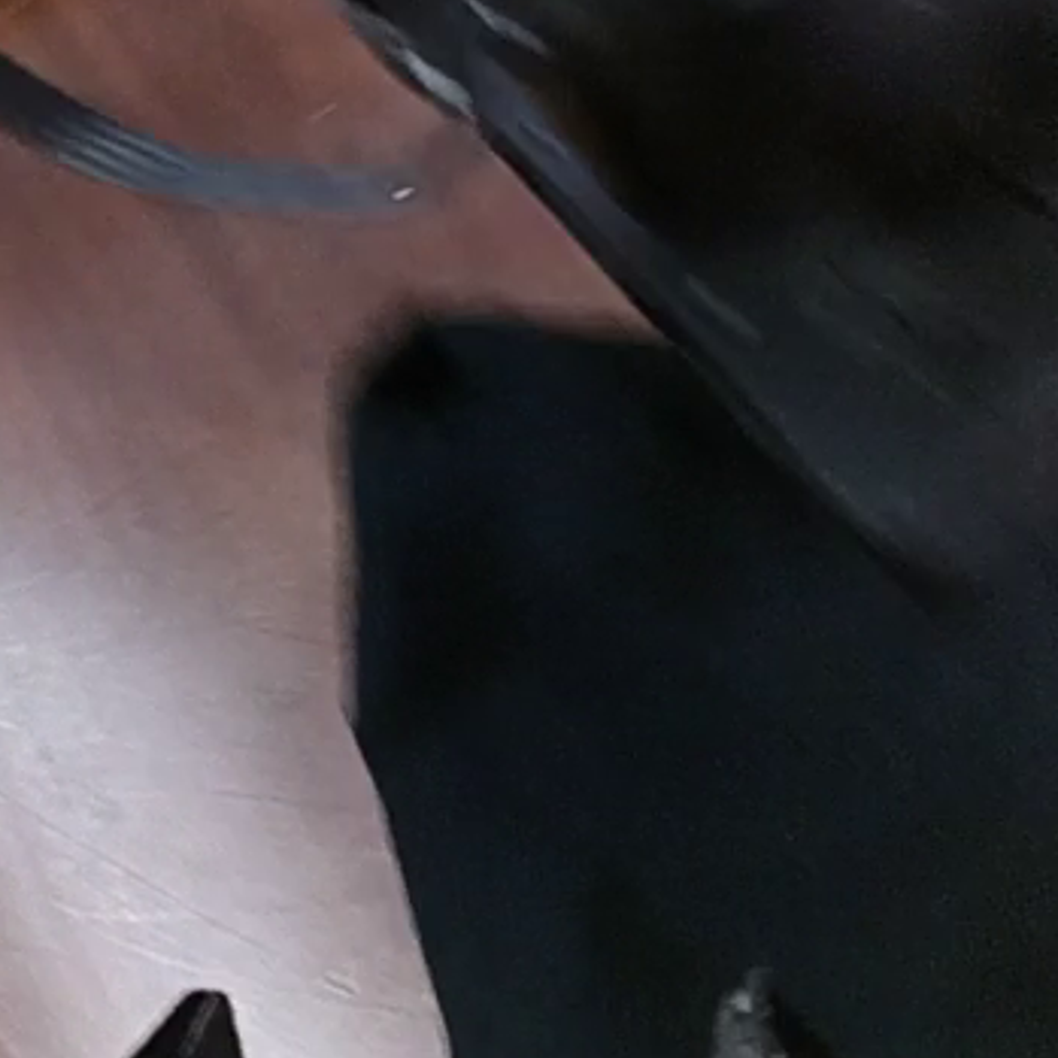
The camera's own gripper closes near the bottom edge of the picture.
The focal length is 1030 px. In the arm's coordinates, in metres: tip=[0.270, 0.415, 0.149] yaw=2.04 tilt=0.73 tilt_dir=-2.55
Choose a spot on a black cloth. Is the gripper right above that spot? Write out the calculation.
Black cloth: pixel (683, 747)
Where the gripper would land: (537, 923)
Offset right in the image ≈ 0.032 m
Offset up in the image ≈ 0.037 m
Image right, in the arm's axes = (cos(yaw), sin(yaw)) = (cos(2.04), sin(2.04)) = (-0.452, 0.892)
Image up, in the arm's axes = (-sin(yaw), cos(yaw)) = (-0.892, -0.452)
Move = offset right × image right + offset up × image up = 0.032 × (-0.452, 0.892) + 0.037 × (-0.892, -0.452) = (-0.047, 0.012) m
Target = tip + move = (0.270, 0.415) + (-0.047, 0.012) = (0.223, 0.427) m
Distance to move = √((-0.047)² + 0.012²) = 0.049 m
Lined up (within 0.02 m)? 0.049 ≥ 0.02, so no
